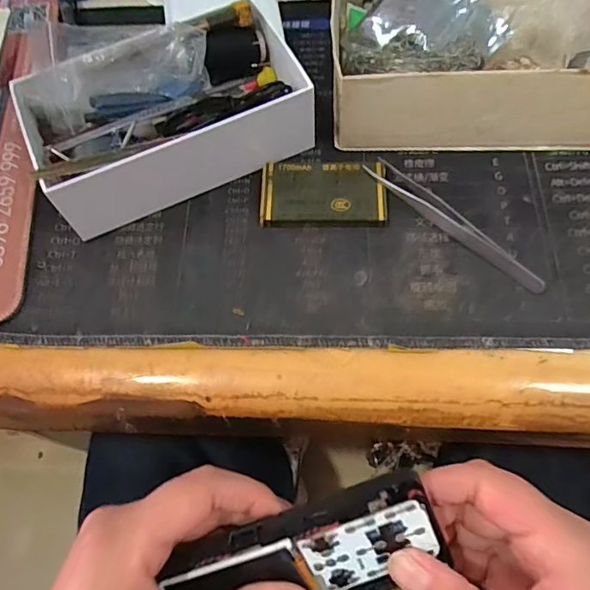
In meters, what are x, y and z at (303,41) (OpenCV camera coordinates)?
(0.006, -0.198, 0.399)

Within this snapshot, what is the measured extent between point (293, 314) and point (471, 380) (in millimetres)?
106

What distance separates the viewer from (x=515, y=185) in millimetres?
329

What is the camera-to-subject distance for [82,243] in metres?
0.326

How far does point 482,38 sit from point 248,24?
15.3 cm

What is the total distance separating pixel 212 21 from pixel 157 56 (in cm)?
4.5

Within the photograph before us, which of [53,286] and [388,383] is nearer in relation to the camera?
[388,383]

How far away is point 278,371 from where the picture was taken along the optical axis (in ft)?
0.940

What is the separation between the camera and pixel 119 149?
11.79 inches

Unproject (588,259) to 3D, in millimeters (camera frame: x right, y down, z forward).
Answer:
(176, -21, 306)

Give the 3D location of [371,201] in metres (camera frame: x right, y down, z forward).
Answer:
(0.048, -0.059, 0.319)

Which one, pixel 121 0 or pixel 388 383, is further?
pixel 121 0

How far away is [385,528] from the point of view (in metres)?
0.209

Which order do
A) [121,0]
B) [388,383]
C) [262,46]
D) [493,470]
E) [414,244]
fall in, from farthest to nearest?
[121,0] → [262,46] → [414,244] → [388,383] → [493,470]

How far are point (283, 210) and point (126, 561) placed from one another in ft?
0.694

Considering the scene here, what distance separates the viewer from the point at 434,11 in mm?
342

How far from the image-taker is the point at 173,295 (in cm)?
30.4

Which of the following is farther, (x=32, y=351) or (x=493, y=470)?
(x=32, y=351)

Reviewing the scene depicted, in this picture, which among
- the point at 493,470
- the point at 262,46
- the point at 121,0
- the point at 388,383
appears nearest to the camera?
the point at 493,470

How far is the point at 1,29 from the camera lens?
1.347 ft

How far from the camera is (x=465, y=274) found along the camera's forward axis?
30.4cm

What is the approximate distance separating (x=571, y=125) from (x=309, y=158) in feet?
0.547

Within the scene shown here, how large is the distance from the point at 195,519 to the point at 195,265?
0.515ft
